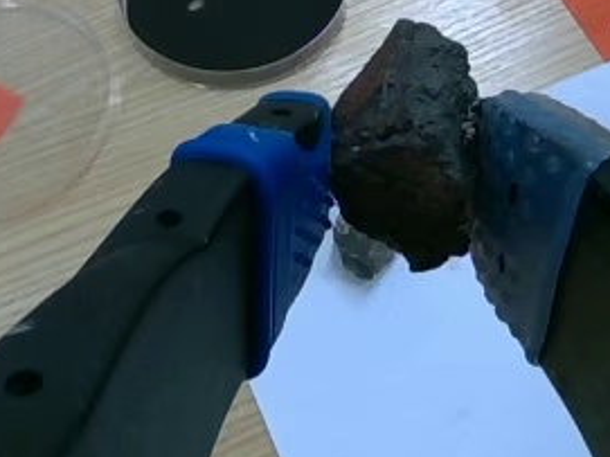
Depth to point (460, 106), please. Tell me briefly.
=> Estimated at 13.0 cm.
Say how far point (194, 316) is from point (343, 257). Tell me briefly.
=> I'd say 18.7 cm.
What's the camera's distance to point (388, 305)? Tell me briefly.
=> The camera is 28.7 cm from point (388, 305).
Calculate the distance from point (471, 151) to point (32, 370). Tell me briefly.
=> ~7.5 cm
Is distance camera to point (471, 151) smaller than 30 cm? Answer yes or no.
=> Yes.
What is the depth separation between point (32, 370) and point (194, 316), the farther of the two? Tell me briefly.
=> 2.1 cm.
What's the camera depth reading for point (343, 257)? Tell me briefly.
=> I'd say 28.7 cm.
